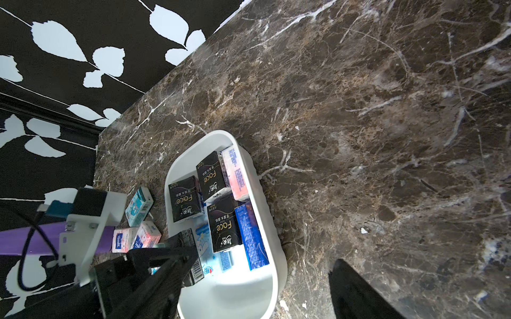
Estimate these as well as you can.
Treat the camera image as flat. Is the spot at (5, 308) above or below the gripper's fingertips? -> below
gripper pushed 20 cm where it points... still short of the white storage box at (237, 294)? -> no
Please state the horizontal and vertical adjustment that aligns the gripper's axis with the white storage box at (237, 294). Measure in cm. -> 2.6 left, then 20.3 down
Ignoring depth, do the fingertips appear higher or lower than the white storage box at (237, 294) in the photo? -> higher
